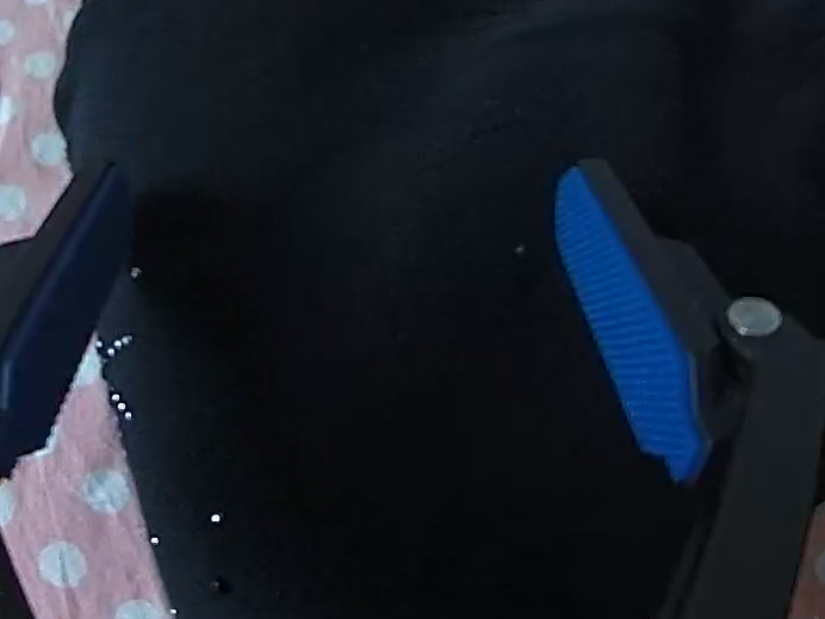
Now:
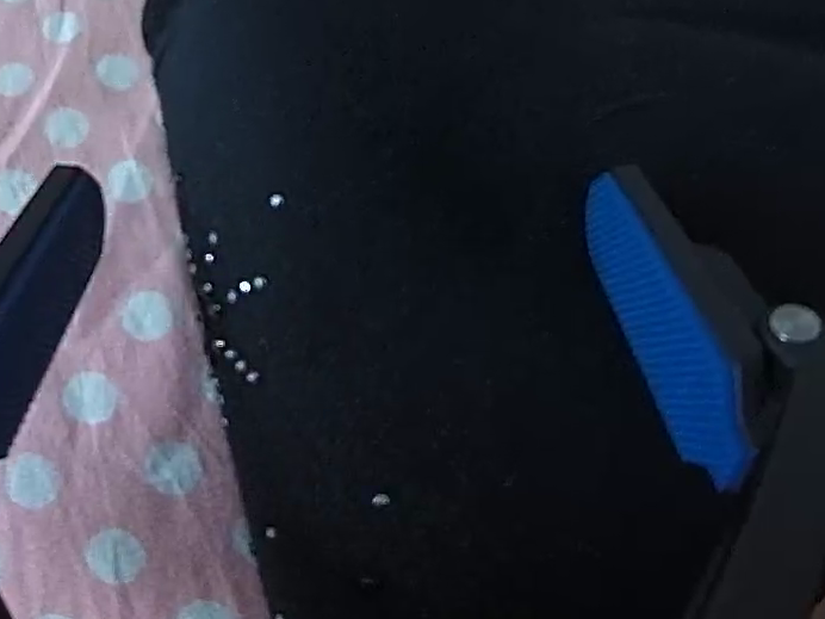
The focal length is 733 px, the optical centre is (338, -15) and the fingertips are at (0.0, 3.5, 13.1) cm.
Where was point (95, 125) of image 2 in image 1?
[32, 200]
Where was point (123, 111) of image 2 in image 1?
[54, 186]
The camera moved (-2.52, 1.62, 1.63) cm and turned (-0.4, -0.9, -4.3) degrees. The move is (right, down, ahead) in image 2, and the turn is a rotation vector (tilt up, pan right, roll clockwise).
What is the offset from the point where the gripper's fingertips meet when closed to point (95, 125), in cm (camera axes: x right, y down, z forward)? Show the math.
Match in image 1: (32, 200)
Lens distortion: too large to triangulate
Depth by eye: about 15.2 cm
Right of the camera: about -5.3 cm
Down from the camera: about 3.1 cm
Offset = (right, down, depth) - fingertips = (-5.3, 3.1, 15.2) - (0.0, 3.5, 13.1) = (-5.3, -0.4, 2.1) cm
Between the fingers? no
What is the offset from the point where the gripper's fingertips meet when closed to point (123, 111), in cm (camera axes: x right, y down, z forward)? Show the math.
Match in image 1: (54, 186)
Lens distortion: too large to triangulate
Depth by eye: about 15.6 cm
Right of the camera: about -4.8 cm
Down from the camera: about 2.8 cm
Offset = (right, down, depth) - fingertips = (-4.8, 2.8, 15.6) - (0.0, 3.5, 13.1) = (-4.8, -0.7, 2.5) cm
Between the fingers? no
